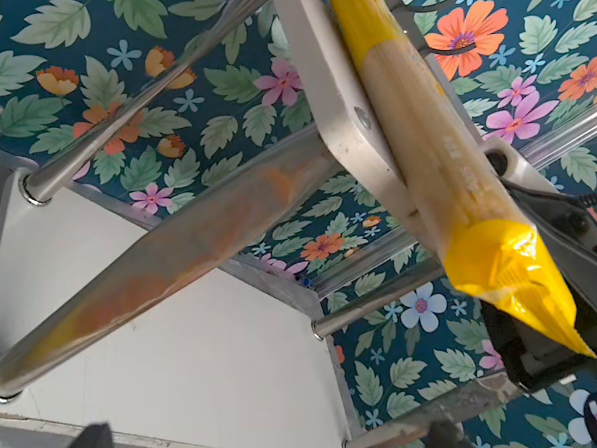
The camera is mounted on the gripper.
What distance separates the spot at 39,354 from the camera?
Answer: About 29.6 centimetres.
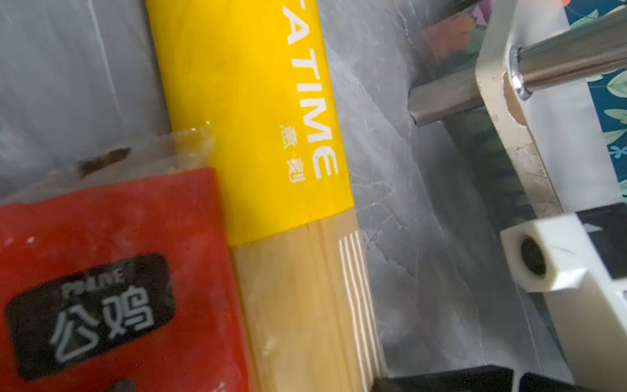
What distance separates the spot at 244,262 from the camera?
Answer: About 13.3 centimetres.
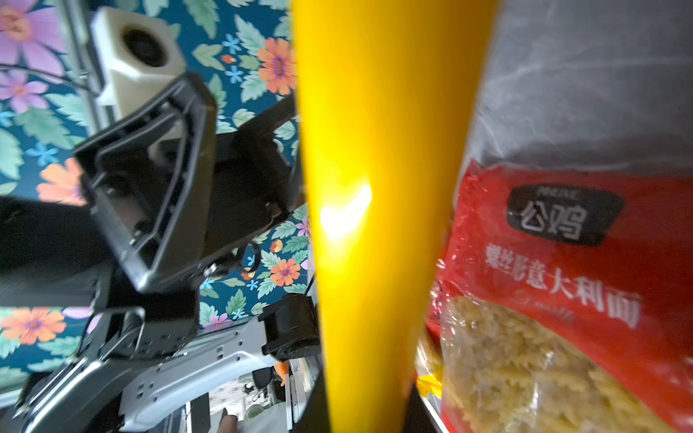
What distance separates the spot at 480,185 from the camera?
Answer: About 16.3 centimetres.
